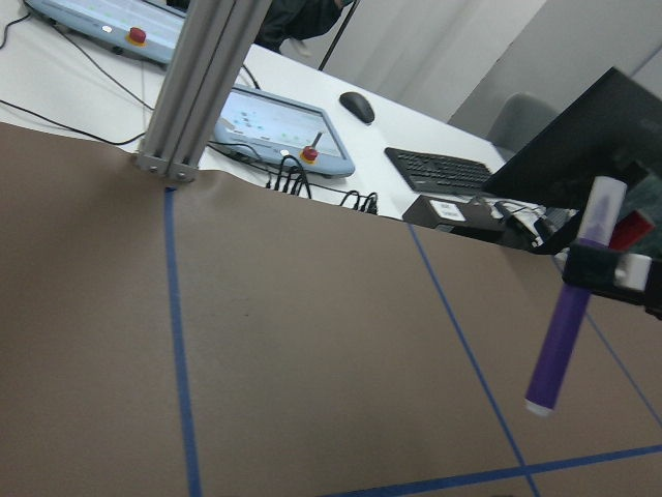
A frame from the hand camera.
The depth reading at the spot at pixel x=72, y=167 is 50.5 cm.
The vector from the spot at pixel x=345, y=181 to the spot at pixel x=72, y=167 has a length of 62.4 cm.
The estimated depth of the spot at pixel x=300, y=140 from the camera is 101.1 cm.
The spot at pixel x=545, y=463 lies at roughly 61.5 cm from the camera.
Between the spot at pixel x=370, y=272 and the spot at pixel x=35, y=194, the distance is 41.5 cm.
